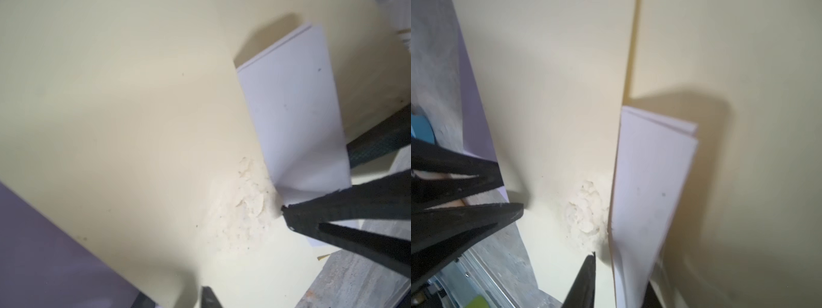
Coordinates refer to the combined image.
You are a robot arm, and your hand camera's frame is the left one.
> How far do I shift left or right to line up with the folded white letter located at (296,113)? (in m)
right by 0.06
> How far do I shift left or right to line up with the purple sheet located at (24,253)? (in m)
left by 0.05
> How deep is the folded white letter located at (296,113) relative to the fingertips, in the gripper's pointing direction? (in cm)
4
